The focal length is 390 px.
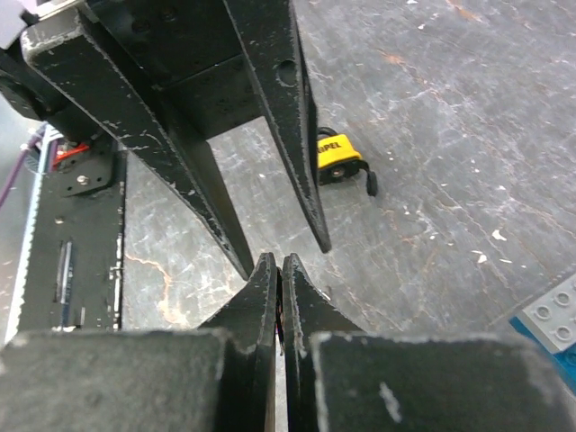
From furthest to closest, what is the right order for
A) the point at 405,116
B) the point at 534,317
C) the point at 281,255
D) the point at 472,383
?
the point at 405,116 → the point at 281,255 → the point at 534,317 → the point at 472,383

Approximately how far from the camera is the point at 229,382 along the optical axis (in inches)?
1.60

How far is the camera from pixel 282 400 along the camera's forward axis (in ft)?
0.264

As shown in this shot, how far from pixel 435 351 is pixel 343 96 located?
425 millimetres

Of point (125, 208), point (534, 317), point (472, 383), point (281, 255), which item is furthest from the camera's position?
point (125, 208)

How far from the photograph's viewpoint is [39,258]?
428mm

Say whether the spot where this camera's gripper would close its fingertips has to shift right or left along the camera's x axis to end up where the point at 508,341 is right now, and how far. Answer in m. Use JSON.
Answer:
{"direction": "right", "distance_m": 0.022}

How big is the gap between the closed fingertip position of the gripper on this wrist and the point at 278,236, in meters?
0.224

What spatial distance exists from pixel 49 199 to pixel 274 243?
0.295 meters

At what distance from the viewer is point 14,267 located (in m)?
0.432

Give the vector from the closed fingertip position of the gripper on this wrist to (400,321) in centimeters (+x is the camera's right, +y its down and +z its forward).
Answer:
(9.3, 6.8, 16.3)

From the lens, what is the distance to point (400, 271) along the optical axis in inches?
13.00

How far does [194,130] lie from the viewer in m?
0.188

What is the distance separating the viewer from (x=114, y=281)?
395mm

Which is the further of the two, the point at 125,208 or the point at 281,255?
the point at 125,208

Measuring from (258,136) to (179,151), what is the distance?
0.293 m

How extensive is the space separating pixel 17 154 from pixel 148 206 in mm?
243

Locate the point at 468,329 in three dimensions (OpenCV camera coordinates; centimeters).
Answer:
(13.8, 8.7, 29.7)

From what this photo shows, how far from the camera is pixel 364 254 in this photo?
34.5cm

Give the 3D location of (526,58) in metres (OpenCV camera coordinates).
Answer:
(0.244, -0.161, 0.395)

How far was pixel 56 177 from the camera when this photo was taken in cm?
47.7

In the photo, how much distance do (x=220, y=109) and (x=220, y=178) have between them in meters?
0.033

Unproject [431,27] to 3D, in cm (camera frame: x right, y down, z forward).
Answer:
(16.5, -21.6, 44.5)

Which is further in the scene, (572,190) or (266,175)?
(266,175)

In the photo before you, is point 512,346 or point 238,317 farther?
point 238,317

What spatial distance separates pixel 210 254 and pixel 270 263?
26.3cm

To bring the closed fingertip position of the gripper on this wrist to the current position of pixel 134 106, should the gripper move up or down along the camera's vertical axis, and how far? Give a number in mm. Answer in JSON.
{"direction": "up", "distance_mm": 55}
